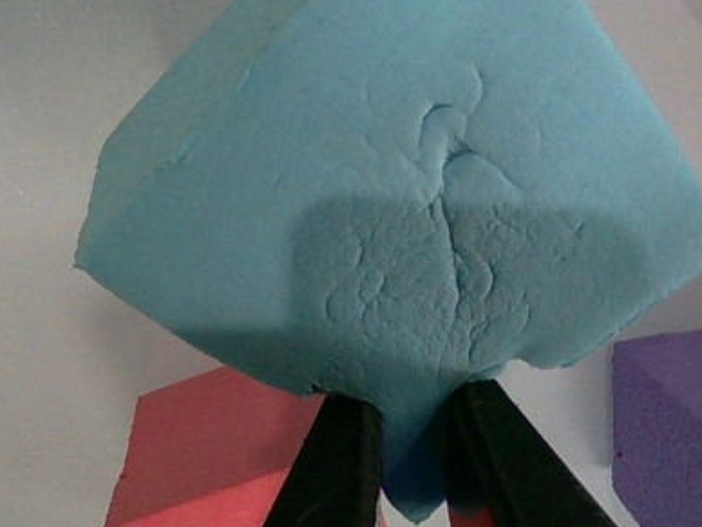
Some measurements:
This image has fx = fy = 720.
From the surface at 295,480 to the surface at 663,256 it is 5.1cm.
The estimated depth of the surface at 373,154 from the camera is 8.1cm.
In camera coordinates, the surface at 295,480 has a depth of 7.5cm.
